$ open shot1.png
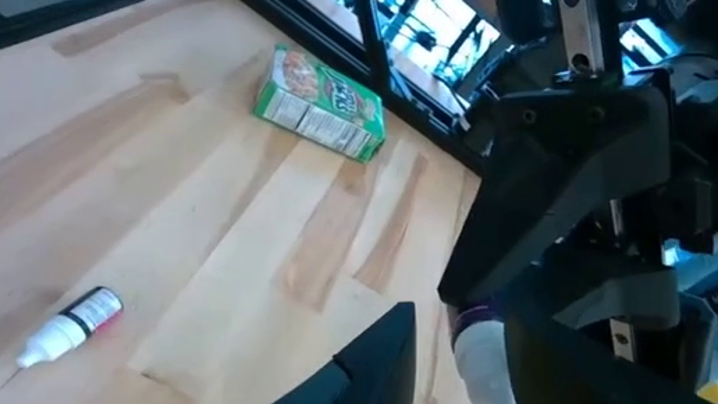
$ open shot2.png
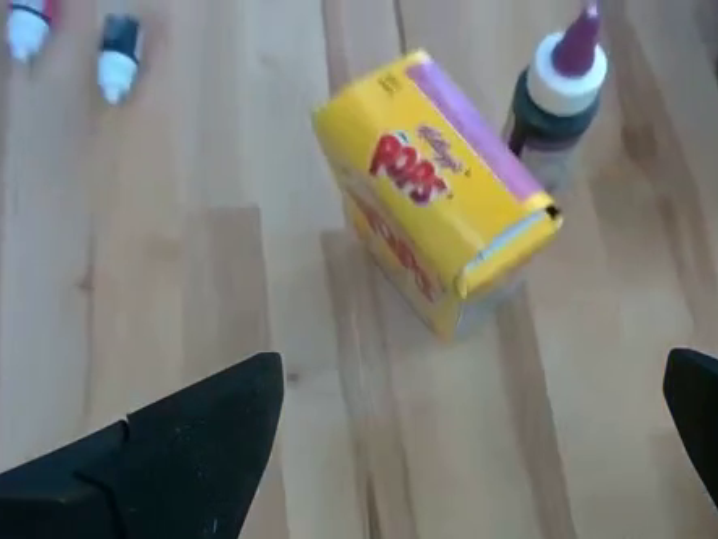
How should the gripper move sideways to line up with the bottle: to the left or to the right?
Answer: right
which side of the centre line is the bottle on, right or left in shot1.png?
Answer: right
